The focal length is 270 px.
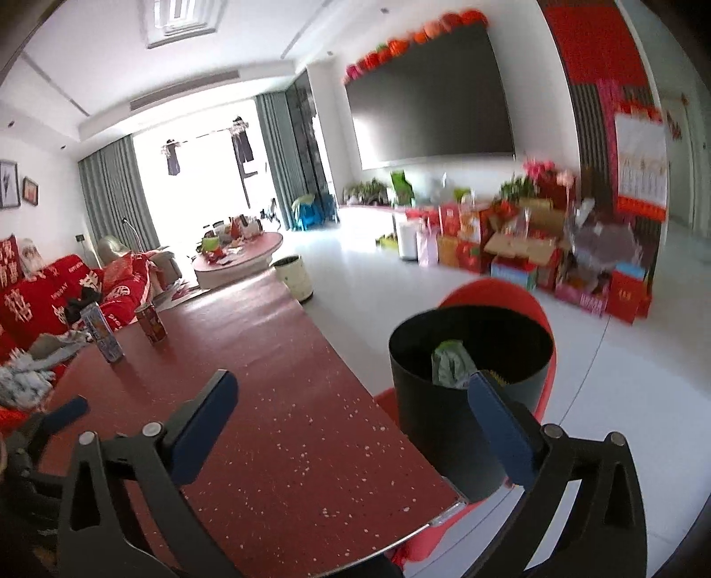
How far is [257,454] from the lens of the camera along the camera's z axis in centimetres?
23.3

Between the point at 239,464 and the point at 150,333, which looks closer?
the point at 239,464

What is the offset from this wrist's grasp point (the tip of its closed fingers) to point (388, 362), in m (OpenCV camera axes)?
(0.151, 0.247, 0.968)

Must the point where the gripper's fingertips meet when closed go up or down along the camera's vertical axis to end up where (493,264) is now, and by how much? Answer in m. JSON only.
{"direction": "up", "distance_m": 0.198}

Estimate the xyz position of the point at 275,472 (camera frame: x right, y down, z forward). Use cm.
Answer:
(-7.2, 16.8, 21.1)

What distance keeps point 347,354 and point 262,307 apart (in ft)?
2.346

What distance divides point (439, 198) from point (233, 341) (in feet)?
7.335

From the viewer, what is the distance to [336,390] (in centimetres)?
30.0

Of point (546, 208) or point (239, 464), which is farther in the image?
point (546, 208)

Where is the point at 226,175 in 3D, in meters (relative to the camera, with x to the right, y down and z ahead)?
(-2.183, -2.054, 4.122)

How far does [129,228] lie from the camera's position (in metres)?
2.637

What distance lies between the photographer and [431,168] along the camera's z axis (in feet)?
7.063

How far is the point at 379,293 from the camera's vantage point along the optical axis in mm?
1650

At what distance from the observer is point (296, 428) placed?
25.8 cm

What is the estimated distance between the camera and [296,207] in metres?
3.664

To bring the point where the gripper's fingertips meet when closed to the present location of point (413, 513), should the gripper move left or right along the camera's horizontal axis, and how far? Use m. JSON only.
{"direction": "right", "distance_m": 0.047}

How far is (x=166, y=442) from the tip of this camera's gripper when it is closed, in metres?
0.091

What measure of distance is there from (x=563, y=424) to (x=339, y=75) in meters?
3.599

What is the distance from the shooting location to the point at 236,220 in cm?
197.5

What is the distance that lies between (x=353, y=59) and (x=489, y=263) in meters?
2.560

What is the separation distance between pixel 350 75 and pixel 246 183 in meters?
2.915

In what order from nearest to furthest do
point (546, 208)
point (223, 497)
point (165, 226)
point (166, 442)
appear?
point (166, 442) → point (223, 497) → point (546, 208) → point (165, 226)

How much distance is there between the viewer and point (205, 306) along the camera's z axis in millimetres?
625

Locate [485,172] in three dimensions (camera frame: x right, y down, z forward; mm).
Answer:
(990, -895, 1718)

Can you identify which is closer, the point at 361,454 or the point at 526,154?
the point at 361,454

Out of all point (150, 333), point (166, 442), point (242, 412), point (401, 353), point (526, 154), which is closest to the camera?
point (166, 442)

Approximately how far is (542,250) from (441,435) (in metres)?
1.297
